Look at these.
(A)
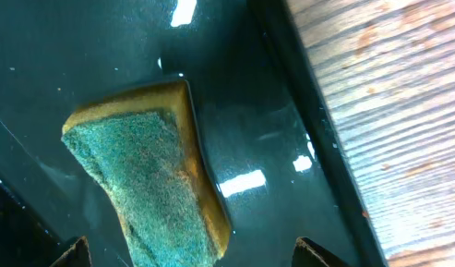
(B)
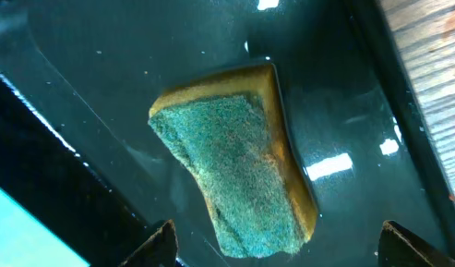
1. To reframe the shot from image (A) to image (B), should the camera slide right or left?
Left.
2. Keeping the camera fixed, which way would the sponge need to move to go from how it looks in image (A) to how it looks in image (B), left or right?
Right.
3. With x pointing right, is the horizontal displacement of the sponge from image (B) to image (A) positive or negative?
Negative.
